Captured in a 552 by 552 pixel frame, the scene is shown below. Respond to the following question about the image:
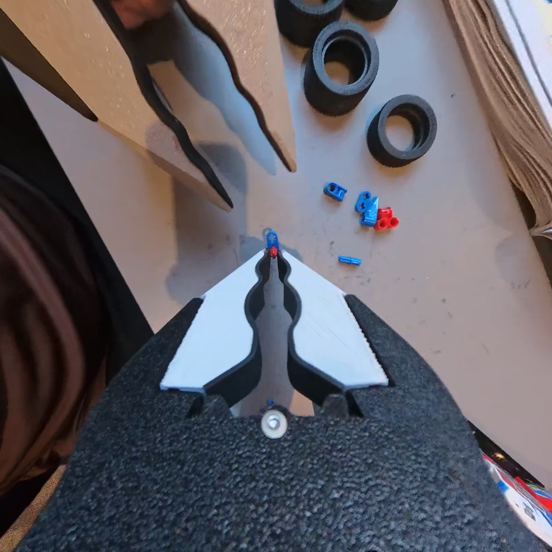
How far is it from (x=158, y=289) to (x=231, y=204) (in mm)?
84

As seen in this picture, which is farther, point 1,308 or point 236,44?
point 1,308

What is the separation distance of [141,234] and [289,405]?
0.167 metres

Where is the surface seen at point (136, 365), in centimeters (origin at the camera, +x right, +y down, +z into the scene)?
(-4.1, 2.6, 6.8)

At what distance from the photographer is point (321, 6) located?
134 mm

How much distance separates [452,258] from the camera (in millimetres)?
182

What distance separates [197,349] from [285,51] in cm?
19.5

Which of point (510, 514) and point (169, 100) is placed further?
point (169, 100)

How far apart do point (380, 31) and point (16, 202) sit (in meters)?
0.316

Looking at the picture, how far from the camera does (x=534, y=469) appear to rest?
0.209 m

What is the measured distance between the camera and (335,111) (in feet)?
0.513

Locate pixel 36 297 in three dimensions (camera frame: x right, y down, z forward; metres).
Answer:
(-0.190, 0.017, 0.184)

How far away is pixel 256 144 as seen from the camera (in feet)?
0.526

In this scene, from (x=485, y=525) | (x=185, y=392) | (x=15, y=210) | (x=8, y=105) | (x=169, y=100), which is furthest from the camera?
(x=8, y=105)

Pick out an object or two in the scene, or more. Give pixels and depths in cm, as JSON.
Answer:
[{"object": "grey table", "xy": [418, 313], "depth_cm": 18.4}, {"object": "small blue connector", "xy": [271, 239], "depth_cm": 16.1}]

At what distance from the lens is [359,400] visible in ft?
0.198

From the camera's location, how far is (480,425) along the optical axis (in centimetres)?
19.9

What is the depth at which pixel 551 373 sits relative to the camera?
201 millimetres
